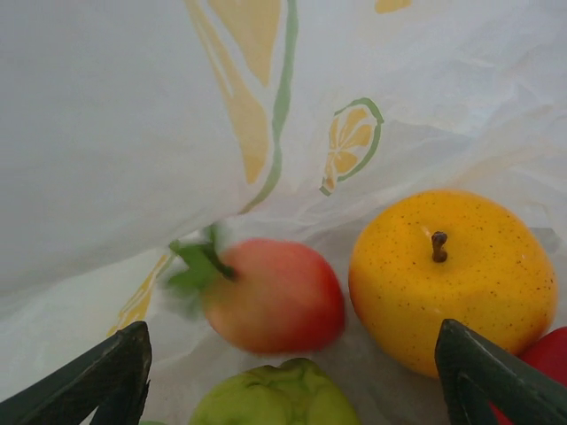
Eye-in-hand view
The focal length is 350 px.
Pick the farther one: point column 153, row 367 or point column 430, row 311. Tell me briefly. That would be point column 153, row 367.
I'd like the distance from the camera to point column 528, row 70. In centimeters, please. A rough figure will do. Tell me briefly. Roughly 26 centimetres.
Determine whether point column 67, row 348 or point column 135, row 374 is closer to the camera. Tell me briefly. Point column 135, row 374 is nearer the lens.
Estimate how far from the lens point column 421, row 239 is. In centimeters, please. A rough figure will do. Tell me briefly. Approximately 14 centimetres.
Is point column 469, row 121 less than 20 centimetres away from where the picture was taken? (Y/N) N
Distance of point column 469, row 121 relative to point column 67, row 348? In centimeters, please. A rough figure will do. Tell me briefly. ~33 centimetres
